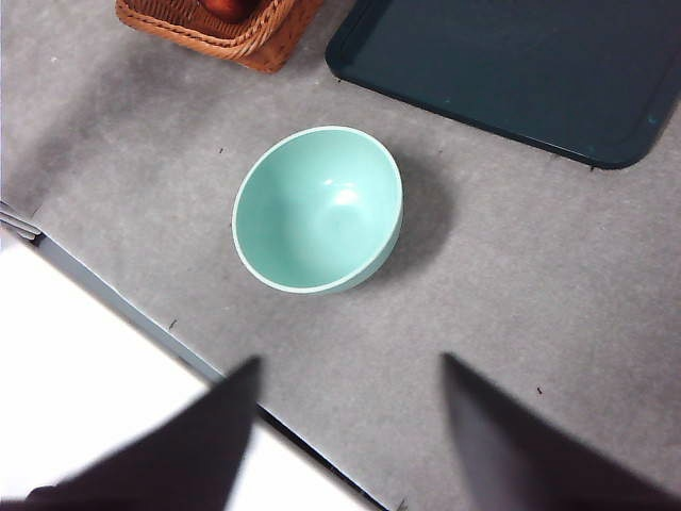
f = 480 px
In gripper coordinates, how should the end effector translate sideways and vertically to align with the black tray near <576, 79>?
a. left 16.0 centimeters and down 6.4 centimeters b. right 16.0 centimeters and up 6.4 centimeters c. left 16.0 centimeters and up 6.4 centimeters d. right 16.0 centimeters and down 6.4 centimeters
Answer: b
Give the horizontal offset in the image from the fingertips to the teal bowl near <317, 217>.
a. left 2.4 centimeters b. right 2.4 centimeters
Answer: a
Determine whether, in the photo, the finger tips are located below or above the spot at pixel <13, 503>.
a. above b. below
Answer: a
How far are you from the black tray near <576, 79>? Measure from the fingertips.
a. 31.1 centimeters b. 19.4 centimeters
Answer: a
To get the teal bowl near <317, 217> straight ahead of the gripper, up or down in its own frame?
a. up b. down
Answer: b
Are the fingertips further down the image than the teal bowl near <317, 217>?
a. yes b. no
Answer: a
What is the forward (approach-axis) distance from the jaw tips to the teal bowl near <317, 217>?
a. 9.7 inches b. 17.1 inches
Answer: a
